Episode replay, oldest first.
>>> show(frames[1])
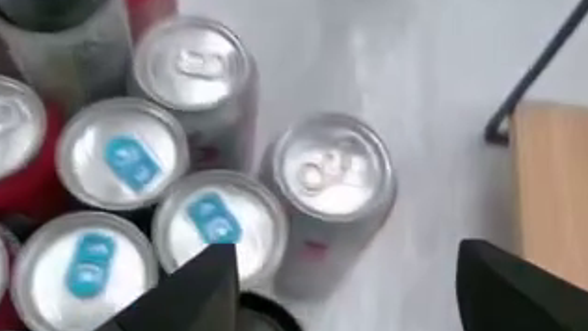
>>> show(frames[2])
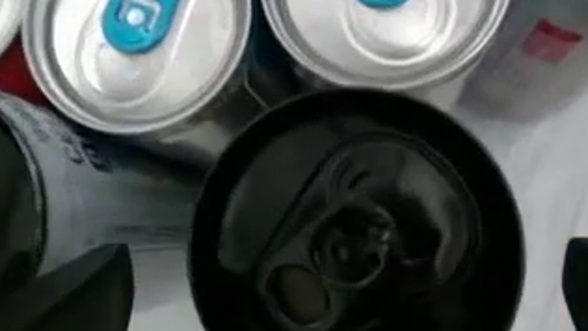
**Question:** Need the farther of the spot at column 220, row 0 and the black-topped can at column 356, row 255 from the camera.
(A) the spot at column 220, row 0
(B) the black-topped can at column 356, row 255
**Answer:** A

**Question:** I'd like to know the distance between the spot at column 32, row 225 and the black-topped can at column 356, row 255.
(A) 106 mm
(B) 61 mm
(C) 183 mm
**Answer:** B

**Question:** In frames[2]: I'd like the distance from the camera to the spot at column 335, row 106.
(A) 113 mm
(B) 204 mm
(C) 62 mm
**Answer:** A

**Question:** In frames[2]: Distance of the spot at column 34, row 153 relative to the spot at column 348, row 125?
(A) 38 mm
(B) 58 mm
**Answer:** B

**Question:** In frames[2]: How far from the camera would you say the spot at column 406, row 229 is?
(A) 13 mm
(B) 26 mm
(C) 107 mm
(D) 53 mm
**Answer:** C

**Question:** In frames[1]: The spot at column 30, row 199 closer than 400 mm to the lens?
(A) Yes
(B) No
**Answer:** A

